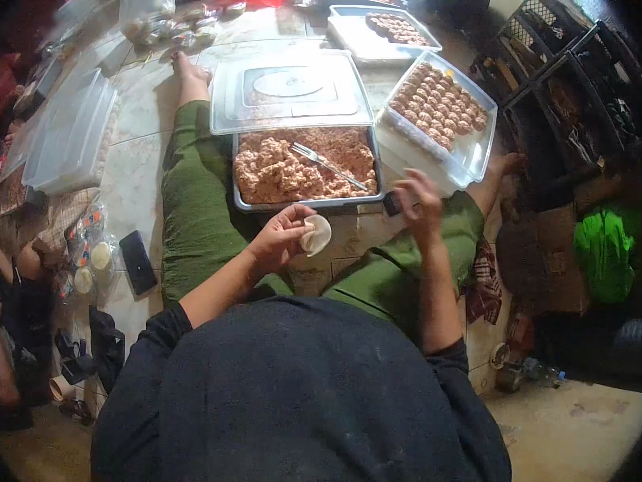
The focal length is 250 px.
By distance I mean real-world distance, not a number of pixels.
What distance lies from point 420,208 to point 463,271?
207 millimetres

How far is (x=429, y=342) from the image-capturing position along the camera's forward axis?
35.5 centimetres

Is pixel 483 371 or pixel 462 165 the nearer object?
pixel 462 165

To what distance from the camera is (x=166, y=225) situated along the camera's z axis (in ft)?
1.35

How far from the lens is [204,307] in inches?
12.68

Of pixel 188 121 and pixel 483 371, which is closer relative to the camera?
pixel 188 121

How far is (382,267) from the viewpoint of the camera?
494 millimetres

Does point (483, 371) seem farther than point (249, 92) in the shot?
Yes

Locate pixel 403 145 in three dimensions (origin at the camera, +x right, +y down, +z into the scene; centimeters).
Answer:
(19.8, -22.6, 53.6)

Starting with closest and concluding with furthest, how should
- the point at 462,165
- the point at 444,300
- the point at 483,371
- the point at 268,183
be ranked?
the point at 444,300 < the point at 268,183 < the point at 462,165 < the point at 483,371

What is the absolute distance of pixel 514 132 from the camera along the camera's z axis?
0.68 meters

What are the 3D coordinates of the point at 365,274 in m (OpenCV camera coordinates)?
(0.092, 0.068, 0.496)

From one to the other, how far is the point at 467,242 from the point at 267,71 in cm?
61.2

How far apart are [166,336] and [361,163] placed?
0.48m

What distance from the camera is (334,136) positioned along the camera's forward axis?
52.2 cm

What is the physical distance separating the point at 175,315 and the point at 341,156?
1.474 ft

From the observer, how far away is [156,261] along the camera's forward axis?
19.94 inches

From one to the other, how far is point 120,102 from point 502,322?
58.53 inches

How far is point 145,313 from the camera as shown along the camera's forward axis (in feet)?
1.64

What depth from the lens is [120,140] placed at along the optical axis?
0.52 meters

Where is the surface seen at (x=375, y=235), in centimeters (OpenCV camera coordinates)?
(13.6, -1.5, 60.2)

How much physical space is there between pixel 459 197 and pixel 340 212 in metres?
0.33

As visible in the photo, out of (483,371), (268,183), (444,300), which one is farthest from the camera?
(483,371)
